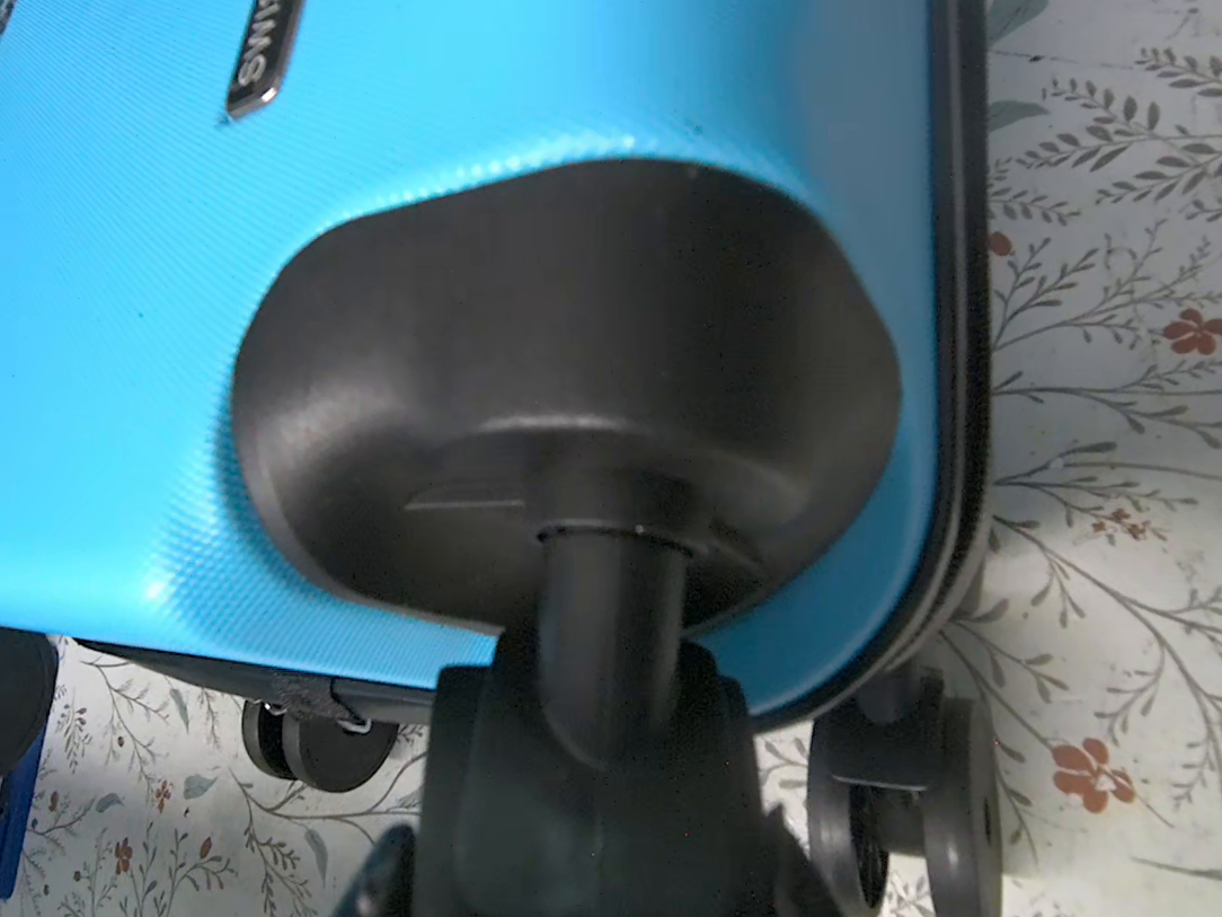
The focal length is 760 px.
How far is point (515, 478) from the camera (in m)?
0.08
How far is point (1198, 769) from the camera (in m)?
0.20
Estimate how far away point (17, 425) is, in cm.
12.9
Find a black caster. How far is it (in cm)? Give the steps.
Position in the image: (319, 755)
Edge pixels: (244, 738), (385, 762)
Apparent size = sqrt((385 - 244)**2 + (762 - 738)**2) = 143 px
Actual size ~ 7.0 cm
Depth = focal length * actual size / apparent size = 760 * 7.0 / 143 = 37.2 cm
